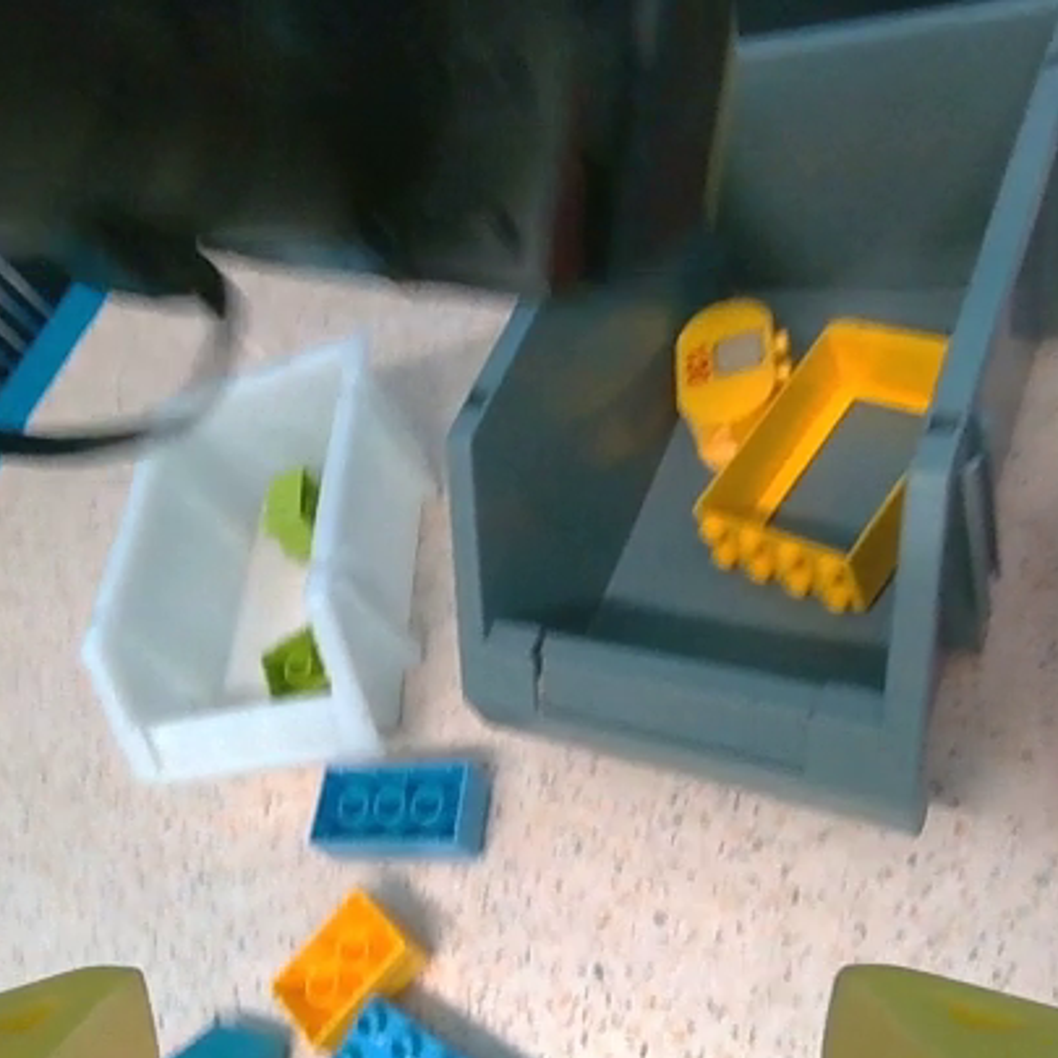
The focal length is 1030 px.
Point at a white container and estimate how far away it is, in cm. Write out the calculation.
Pixel: (197, 594)
Endpoints: (236, 773), (280, 365)
Apparent size = √((280 - 236)² + (773 - 365)²) = 410 px
Physical size ≈ 18.4 cm
Distance from the camera = focal length · physical size / apparent size = 1030 · 18.4 / 410 = 46.2 cm
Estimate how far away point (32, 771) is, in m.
0.516
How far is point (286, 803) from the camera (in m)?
0.434
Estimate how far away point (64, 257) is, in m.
0.136
